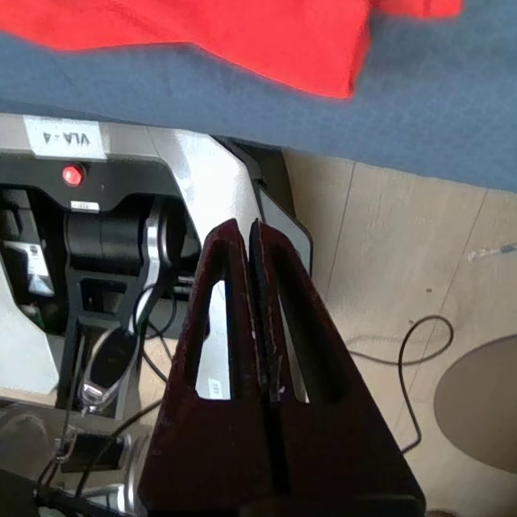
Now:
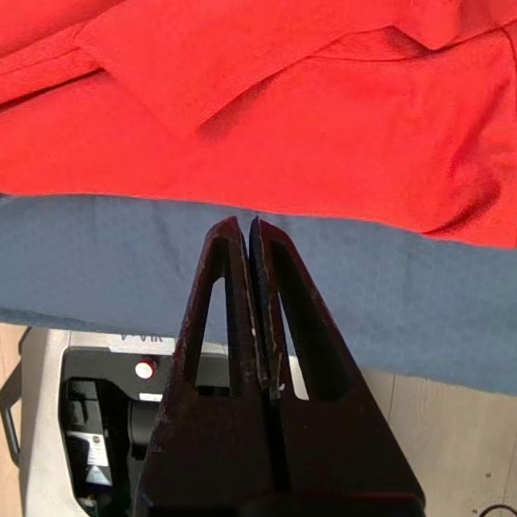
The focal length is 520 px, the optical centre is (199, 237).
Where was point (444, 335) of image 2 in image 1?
[361, 84]
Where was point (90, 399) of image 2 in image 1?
[23, 209]
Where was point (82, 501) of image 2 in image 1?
[24, 308]
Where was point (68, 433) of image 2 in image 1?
[3, 242]
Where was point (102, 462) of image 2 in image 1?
[41, 272]
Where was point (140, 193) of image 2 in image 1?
out of view
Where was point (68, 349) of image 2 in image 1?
out of view
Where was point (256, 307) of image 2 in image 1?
on the gripper
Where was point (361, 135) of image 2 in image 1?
out of view
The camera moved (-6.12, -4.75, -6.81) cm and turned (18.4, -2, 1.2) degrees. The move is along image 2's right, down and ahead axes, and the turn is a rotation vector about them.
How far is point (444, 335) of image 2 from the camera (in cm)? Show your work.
In image 1: (361, 84)
Lens distortion: small
Corrected for the turn = (361, 84) rotated by (-18.4, 2, -1.2) degrees = (373, 251)
Disparity in y = 251 - 335 = -84 px
Pixels from centre = 251 - 237 = 14 px
Depth = (focal length · move down - pixels from centre · move ahead) / disparity = (520 · (-4.75) - 14 · (-6.81)) / (-84) = (-2470 - (-95.34)) / (-84) = -2374.66 / (-84) = 28.3 cm
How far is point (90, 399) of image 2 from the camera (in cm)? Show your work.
In image 1: (23, 209)
Lens distortion: small
Corrected for the turn = (23, 209) rotated by (-18.4, 2, -1.2) degrees = (38, 382)
Disparity in x = 38 - 90 = -52 px
Pixels from centre = 38 - 199 = -161 px
Depth = (focal length · move right - pixels from centre · move ahead) / disparity = (520 · (-6.12) - (-161) · (-6.81)) / (-52) = (-3182.4 - 1096.41) / (-52) = -4278.81 / (-52) = 82.3 cm
